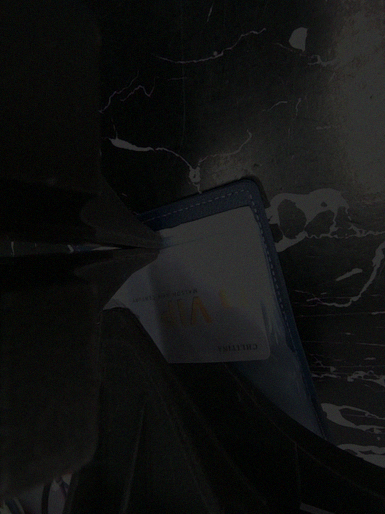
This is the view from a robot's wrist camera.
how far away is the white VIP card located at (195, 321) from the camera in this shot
The camera is 0.144 m from the white VIP card located at (195, 321).
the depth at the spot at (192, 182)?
The camera is 0.133 m from the spot at (192, 182).
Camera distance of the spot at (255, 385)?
Estimated at 0.143 m.
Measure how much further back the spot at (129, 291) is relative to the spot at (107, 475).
The gap is 0.045 m.
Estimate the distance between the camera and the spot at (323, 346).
Looks like 0.159 m.
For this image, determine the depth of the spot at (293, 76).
I'd say 0.103 m.
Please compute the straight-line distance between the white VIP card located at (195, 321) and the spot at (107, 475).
I get 0.067 m.
